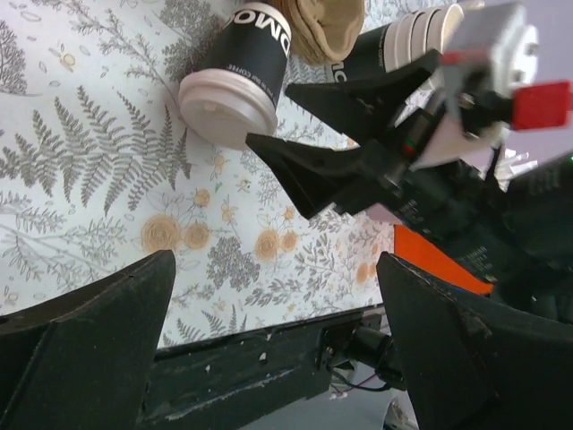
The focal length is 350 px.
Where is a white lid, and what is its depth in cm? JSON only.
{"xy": [224, 107], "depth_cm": 27.9}
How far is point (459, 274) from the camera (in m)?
0.644
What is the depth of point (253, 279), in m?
0.432
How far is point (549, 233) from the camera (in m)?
0.190
